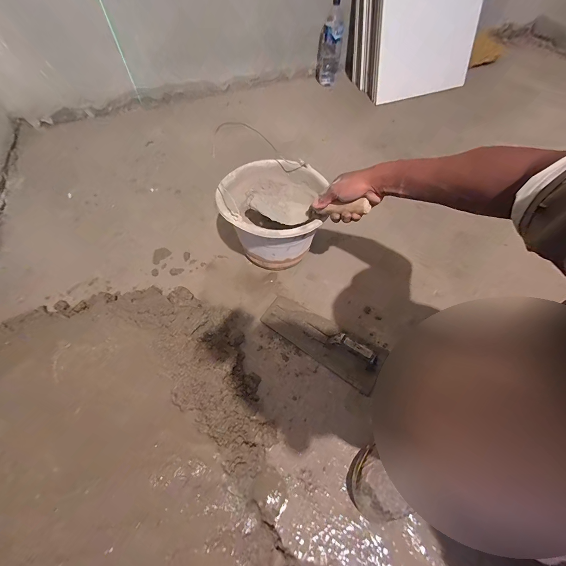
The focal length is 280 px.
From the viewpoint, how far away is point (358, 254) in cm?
80.5

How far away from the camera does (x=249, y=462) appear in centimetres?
49.3

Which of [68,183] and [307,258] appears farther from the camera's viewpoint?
[68,183]

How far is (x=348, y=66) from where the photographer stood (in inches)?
53.95

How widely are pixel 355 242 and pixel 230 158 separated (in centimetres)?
84.5

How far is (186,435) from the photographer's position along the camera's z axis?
0.519 meters

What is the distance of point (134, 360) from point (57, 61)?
1225 mm

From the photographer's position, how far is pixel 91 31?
102.6 centimetres

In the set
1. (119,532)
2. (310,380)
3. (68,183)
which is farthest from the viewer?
(68,183)

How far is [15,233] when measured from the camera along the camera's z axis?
86.7cm

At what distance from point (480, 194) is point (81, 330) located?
0.820 m

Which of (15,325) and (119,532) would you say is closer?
(119,532)

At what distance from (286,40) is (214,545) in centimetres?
175.6

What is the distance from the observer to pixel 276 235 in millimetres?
606

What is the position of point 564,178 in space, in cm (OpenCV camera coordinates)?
(24.8, -9.2, 24.6)

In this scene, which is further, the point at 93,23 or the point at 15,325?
the point at 93,23

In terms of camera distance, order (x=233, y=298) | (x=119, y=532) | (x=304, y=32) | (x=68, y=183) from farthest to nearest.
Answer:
(x=304, y=32) → (x=68, y=183) → (x=233, y=298) → (x=119, y=532)

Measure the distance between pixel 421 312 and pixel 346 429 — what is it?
344 mm

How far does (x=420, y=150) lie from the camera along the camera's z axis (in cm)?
118.4

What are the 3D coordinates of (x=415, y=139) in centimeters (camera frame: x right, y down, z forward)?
(55.1, -59.5, 116.0)

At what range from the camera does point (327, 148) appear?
1234mm

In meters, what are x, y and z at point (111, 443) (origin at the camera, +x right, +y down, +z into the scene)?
(-0.310, 0.290, 0.504)

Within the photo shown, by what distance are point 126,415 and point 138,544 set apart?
0.645 feet
